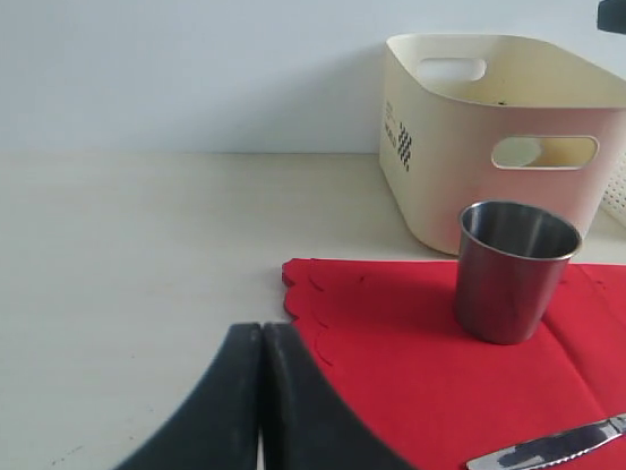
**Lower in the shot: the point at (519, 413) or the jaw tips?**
In the shot, the point at (519, 413) appears lower than the jaw tips.

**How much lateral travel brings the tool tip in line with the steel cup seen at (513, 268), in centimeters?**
From here, 15.3 centimeters right.

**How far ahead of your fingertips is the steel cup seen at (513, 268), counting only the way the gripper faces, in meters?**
Looks like 0.211 meters.

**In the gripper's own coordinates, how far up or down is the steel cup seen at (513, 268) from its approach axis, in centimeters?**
You'd move 8.0 centimeters down.

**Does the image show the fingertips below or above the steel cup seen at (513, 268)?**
In the image, the fingertips are below the steel cup seen at (513, 268).

